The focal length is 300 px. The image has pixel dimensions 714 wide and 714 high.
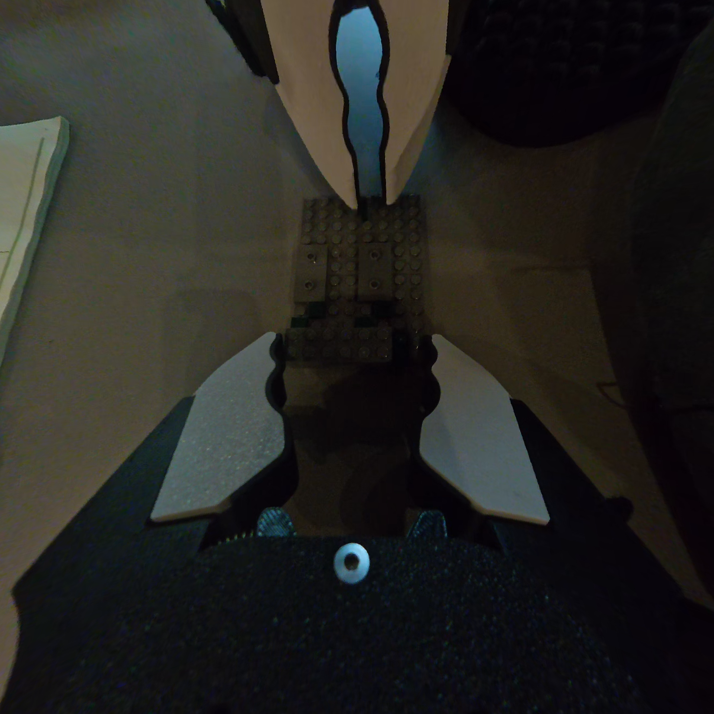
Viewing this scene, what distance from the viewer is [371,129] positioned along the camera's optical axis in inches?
7.10

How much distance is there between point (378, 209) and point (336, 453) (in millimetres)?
128

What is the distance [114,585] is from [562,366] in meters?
0.165

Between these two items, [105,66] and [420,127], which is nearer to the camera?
[420,127]

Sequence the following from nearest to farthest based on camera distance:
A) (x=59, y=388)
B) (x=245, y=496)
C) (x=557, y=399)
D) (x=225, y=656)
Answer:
(x=225, y=656) < (x=245, y=496) < (x=557, y=399) < (x=59, y=388)

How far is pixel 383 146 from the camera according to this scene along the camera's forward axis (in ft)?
0.432

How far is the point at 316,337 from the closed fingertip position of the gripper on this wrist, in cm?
2.0

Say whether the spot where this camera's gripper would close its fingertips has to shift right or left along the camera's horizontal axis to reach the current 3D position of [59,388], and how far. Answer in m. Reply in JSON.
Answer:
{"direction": "left", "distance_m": 0.157}

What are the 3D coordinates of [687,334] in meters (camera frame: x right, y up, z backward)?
(0.115, 0.008, -0.104)

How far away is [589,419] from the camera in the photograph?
5.19 inches

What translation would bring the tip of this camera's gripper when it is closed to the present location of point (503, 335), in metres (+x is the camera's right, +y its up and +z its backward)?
(0.072, 0.001, 0.000)

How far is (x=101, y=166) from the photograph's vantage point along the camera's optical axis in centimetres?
19.3

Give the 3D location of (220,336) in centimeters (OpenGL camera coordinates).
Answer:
(-7.2, 1.1, -15.8)

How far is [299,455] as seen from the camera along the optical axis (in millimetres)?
140

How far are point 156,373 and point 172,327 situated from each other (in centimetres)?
2.6

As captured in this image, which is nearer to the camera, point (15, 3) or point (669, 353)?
point (669, 353)

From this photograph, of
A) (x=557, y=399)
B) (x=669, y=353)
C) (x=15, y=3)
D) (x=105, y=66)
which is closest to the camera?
(x=669, y=353)

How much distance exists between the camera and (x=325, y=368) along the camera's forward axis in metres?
0.149

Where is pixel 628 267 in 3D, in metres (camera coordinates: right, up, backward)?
(0.132, 0.044, -0.146)

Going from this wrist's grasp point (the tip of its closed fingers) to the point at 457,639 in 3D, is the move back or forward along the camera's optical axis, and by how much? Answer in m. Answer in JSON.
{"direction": "back", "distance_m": 0.102}

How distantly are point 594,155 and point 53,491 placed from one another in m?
0.328

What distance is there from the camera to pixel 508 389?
0.138m

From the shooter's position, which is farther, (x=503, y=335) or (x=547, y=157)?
(x=547, y=157)

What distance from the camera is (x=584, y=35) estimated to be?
0.512 feet

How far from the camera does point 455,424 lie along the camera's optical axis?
0.267 feet

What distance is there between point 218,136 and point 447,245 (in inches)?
6.36

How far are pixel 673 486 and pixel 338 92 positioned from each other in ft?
0.678
